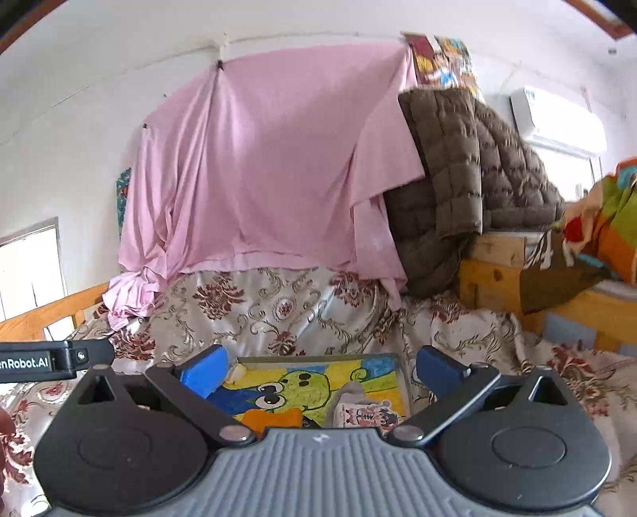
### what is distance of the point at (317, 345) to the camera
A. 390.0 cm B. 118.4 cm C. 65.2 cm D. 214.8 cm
C. 65.2 cm

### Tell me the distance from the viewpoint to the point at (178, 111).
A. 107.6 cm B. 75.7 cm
A. 107.6 cm

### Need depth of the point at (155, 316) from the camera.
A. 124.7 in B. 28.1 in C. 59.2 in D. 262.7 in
B. 28.1 in

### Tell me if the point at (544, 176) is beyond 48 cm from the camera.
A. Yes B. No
A. Yes

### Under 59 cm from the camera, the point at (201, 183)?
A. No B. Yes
A. No

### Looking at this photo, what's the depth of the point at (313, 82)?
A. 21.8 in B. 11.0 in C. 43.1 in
C. 43.1 in

